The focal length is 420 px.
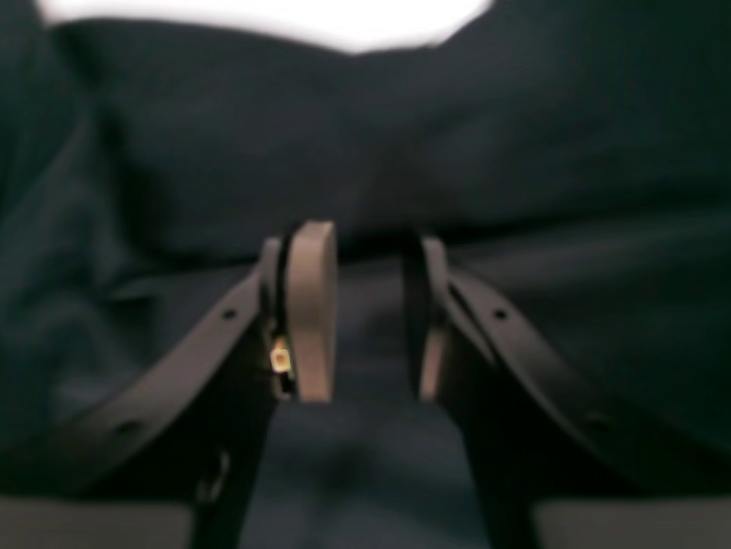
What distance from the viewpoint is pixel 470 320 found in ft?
0.27

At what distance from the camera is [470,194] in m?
0.13

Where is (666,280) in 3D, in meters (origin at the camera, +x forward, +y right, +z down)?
(0.113, 0.082, 0.002)

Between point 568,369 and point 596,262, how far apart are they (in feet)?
0.21

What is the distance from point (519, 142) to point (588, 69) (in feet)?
0.09

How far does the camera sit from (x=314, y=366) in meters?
0.10

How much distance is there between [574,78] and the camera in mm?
117

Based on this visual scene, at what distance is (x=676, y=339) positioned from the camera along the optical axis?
4.46 inches

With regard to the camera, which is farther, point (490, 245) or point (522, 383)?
point (490, 245)

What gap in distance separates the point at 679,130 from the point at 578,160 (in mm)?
26

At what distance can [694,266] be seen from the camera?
11.1 centimetres

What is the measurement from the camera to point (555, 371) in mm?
65

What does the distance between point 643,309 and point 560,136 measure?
2.10 inches

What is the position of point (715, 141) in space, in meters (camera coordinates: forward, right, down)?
(0.110, 0.093, -0.035)

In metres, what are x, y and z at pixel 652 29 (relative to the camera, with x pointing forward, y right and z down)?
(0.112, 0.078, -0.067)

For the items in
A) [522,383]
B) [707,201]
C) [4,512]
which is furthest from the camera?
[707,201]

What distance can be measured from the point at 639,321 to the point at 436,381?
0.212 feet

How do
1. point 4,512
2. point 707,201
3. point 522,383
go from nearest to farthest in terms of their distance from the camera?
point 4,512
point 522,383
point 707,201

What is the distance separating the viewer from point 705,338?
0.11 meters

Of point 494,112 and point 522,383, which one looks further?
point 494,112

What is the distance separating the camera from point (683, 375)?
0.371 ft

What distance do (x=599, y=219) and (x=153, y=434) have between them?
0.12 meters
